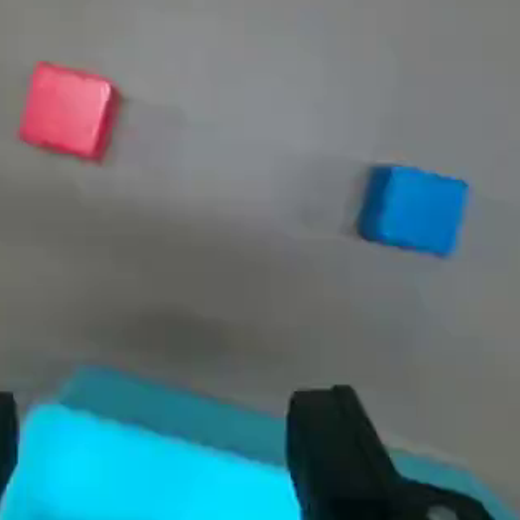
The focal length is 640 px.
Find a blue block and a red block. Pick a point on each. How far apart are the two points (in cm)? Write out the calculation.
Blue block: pixel (413, 208), depth: about 39.4 cm
Red block: pixel (71, 106), depth: about 39.8 cm
Offset in the image plane: about 22.1 cm
Depth offset = 39.8 - 39.4 = 0.4 cm
Distance = sqrt(offset in the image plane^2 + depth offset^2) = sqrt(22.1^2 + 0.4^2) = 22.1 cm
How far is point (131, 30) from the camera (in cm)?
43.9
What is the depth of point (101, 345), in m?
0.455
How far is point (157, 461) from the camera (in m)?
0.461
